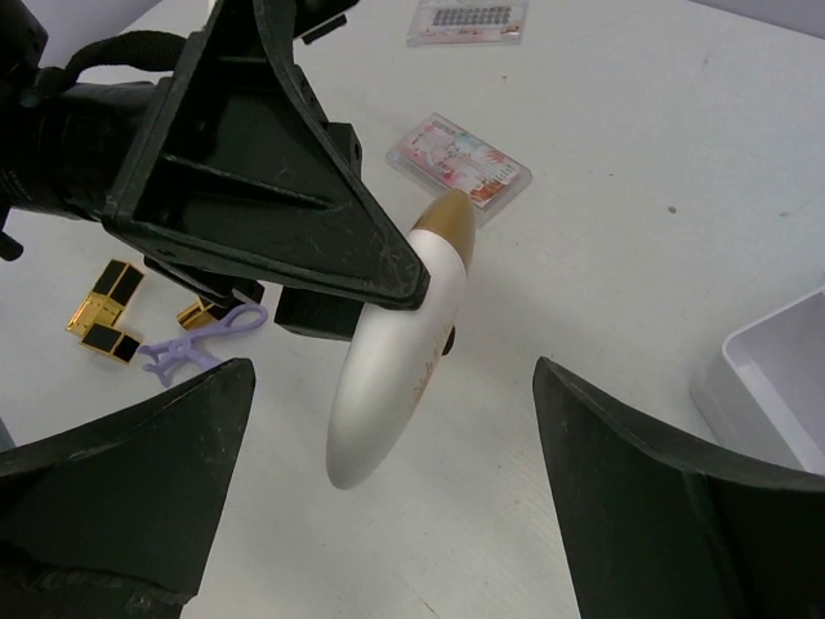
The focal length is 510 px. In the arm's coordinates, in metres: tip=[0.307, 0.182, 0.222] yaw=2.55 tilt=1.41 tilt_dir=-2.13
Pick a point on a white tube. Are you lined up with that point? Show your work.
White tube: at (393, 342)
Going straight down, the gripper lands at: (391, 373)
Offset right in the picture ≈ 0.004 m
Offset up in the picture ≈ 0.003 m
Picture right, in the arm's axes = (cos(yaw), sin(yaw)) = (cos(2.55), sin(2.55)) = (-0.830, 0.558)
Picture up, in the arm's axes = (-sin(yaw), cos(yaw)) = (-0.558, -0.830)
Move = offset right * picture right + offset up * picture up = 0.004 * (-0.830, 0.558) + 0.003 * (-0.558, -0.830) = (-0.005, 0.000) m
New position = tip + move = (0.307, 0.182) + (-0.005, 0.000) = (0.302, 0.182) m
Length of the move = sqrt((-0.005)^2 + 0.000^2) = 0.005 m
Lined up (within 0.02 m)? 0.005 < 0.02, so yes
